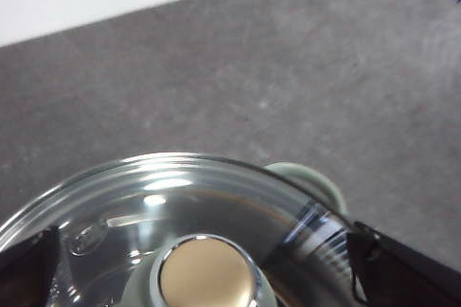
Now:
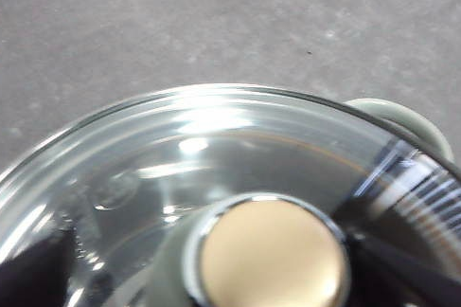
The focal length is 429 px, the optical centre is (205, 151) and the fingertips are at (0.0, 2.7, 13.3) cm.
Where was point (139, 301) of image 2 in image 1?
out of view
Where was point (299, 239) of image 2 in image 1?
[225, 264]
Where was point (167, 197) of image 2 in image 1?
[129, 243]
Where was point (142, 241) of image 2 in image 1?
[106, 283]
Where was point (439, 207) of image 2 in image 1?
[346, 255]
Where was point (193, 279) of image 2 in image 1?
[155, 290]
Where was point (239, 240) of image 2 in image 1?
[186, 265]
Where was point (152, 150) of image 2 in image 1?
[120, 204]
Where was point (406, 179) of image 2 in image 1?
[321, 232]
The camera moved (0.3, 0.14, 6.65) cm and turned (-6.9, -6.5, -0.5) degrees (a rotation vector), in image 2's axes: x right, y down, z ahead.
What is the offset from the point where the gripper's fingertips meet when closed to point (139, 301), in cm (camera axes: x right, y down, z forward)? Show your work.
Same point in image 1: out of view, so can't triangulate
Depth ≈ 21.8 cm
Right of the camera = (x − centre x) × depth ÷ focal length = (139 − 205) × 21.8 ÷ 429 = -3.4 cm
Down from the camera = (y − centre y) × depth ÷ focal length = (301 − 151) × 21.8 ÷ 429 = 7.6 cm
From the fingertips = (right, down, depth) − fingertips = (-3.4, 7.6, 21.8) − (0.0, 2.7, 13.3) = (-3.4, 4.9, 8.5) cm
Between the fingers? no
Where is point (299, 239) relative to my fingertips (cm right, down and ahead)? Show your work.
Same point in image 1: (225, 264)
Lens distortion: small
Without the rotation = (225, 264) rotated by (6.9, 6.5, 0.5) degrees = (272, 211)
Parallax in y = 211 − 239 = -28 px
Pixels from centre = 211 − 151 = 60 px
Depth = (focal length × move down − pixels from centre × move ahead) ÷ parallax = (429 × 0.14 − 60 × 6.65) ÷ (-28) = (60.06 − 399) ÷ (-28) = -338.94 ÷ (-28) = 12.1 cm
Right of the camera = (x − centre x) × depth ÷ focal length = (299 − 205) × 12.1 ÷ 429 = 2.7 cm
Down from the camera = (y − centre y) × depth ÷ focal length = (239 − 151) × 12.1 ÷ 429 = 2.5 cm
From the fingertips = (right, down, depth) − fingertips = (2.7, 2.5, 12.1) − (0.0, 2.7, 13.3) = (2.7, -0.2, -1.2) cm
Between the fingers? maybe
